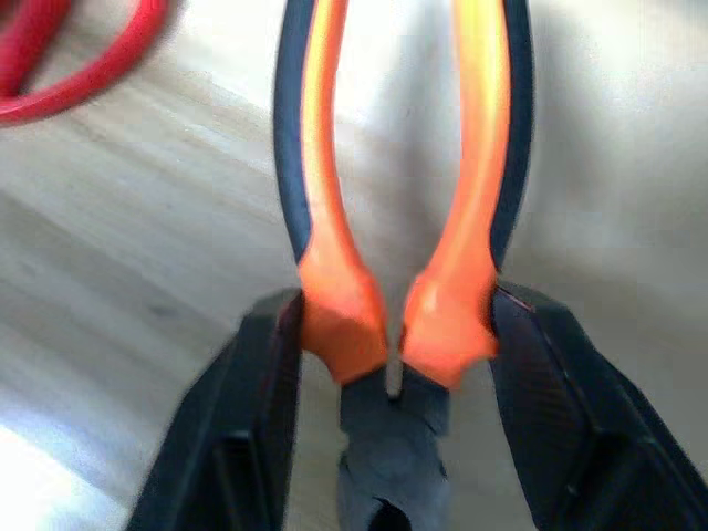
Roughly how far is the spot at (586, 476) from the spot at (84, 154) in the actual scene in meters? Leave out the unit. 0.156
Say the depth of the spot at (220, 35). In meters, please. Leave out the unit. 0.147
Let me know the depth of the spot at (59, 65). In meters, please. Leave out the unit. 0.144
